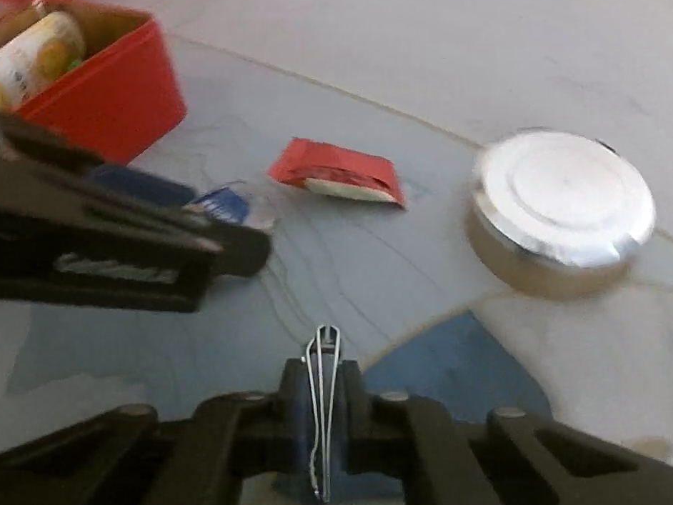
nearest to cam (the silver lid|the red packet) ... The silver lid
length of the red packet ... 5.4 cm
